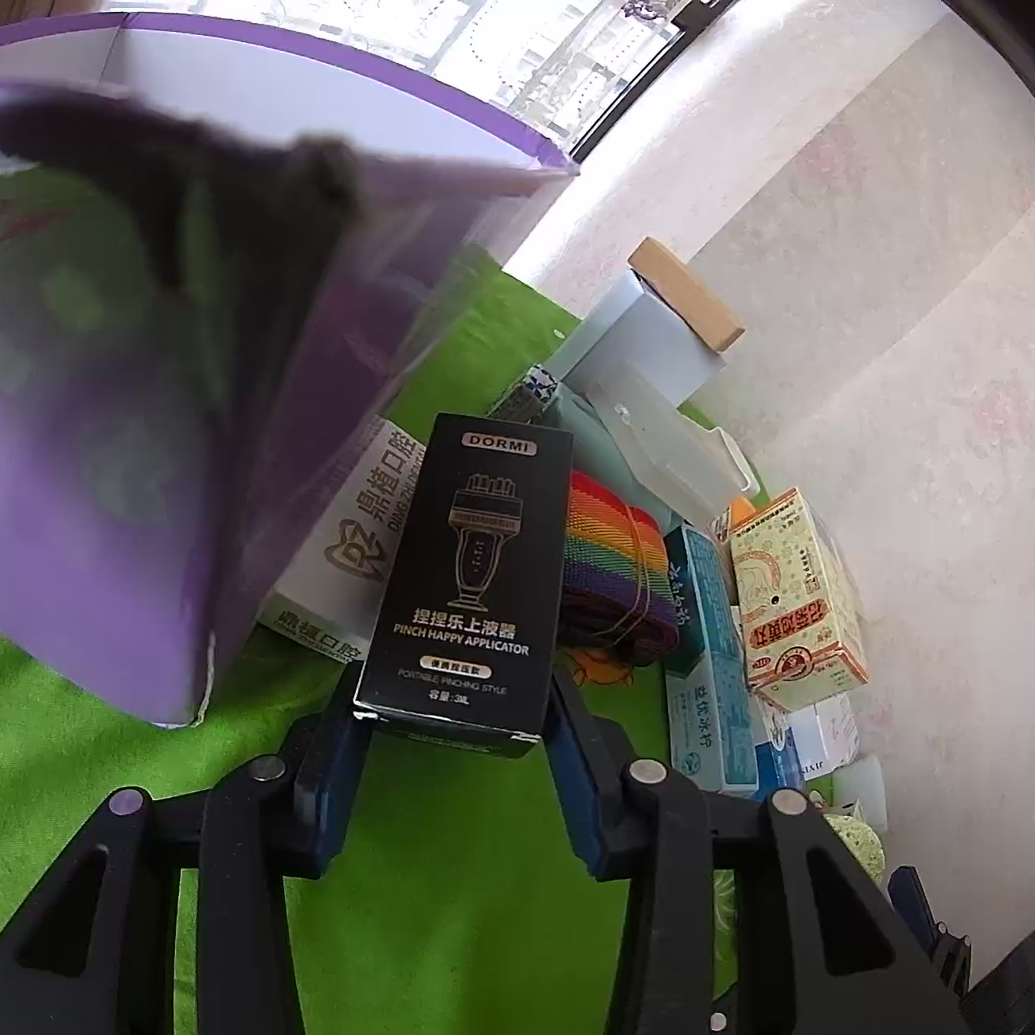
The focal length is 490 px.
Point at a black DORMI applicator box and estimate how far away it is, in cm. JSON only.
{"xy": [464, 634], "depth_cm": 10.1}
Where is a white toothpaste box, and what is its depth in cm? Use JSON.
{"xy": [327, 598], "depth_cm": 11.6}
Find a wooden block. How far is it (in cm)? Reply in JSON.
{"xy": [712, 321], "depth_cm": 20.3}
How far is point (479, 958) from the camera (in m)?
0.102
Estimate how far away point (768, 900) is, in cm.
4.7
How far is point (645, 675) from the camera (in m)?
0.188
